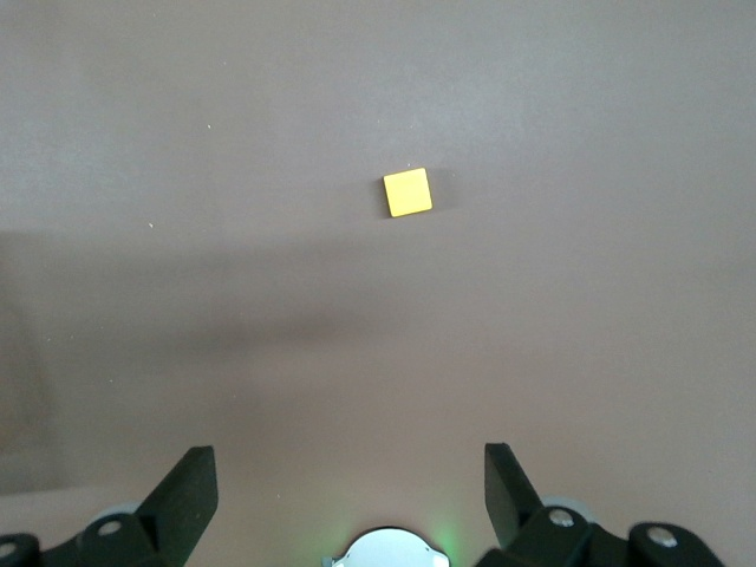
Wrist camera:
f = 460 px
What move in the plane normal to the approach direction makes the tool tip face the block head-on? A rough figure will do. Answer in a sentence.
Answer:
Centering the claw on the block means moving it 47 mm right and 127 mm up.
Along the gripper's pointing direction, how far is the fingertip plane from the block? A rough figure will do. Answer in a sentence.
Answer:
To be level with the block, the gripper must still advance 407 mm.
